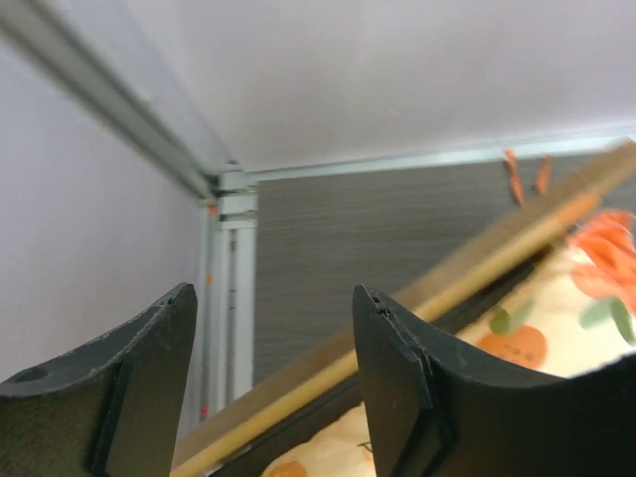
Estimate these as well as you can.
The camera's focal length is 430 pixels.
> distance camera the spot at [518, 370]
About 7.6 cm from the camera.
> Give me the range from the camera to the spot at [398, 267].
Maybe 42.4 cm.
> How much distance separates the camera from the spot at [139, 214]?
Close to 37.0 cm.
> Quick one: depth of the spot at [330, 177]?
Looks like 46.6 cm.
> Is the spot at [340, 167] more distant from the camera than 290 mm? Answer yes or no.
yes
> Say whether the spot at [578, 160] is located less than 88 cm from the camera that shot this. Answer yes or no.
yes
